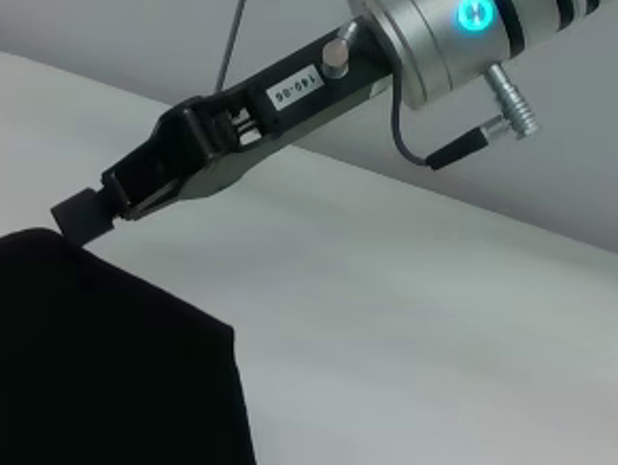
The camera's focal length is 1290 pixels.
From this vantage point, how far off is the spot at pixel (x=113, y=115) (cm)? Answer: The spot at pixel (x=113, y=115) appears at a camera distance of 77.8 cm.
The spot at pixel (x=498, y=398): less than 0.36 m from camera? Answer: Nope
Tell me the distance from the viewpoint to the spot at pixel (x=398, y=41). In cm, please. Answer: From the viewpoint of this photo, the spot at pixel (x=398, y=41) is 47.3 cm away.
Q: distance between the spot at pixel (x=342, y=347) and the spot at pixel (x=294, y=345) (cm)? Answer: Going straight from the spot at pixel (x=342, y=347) to the spot at pixel (x=294, y=345) covers 2.4 cm.
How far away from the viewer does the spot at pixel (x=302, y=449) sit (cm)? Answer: The range from the camera to the spot at pixel (x=302, y=449) is 47.6 cm.
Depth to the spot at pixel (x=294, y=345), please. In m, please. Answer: The range from the camera to the spot at pixel (x=294, y=345) is 0.556 m.
